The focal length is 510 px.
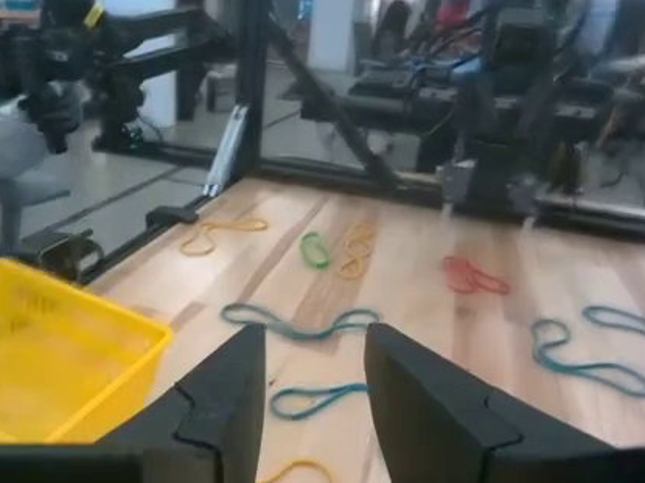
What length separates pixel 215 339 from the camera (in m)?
0.386

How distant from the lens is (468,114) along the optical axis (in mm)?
558

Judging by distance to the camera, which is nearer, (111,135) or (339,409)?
(339,409)

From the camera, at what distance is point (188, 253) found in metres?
0.515

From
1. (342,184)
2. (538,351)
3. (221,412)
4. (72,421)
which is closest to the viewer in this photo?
(221,412)

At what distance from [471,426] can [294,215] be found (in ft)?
1.961

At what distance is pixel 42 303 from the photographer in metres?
0.315

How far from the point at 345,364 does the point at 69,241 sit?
246 millimetres

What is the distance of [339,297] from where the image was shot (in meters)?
0.473

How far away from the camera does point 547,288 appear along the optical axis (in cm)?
54.6

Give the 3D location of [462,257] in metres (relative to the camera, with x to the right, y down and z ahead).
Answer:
(0.156, 0.018, 0.592)

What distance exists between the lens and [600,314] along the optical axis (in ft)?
1.659

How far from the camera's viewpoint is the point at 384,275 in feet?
1.726

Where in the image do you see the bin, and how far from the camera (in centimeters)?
[5,347], 31.3 centimeters

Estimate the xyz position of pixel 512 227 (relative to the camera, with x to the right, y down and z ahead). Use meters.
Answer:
(0.251, -0.018, 0.705)

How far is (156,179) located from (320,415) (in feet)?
1.677

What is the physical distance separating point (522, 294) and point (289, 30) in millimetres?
473
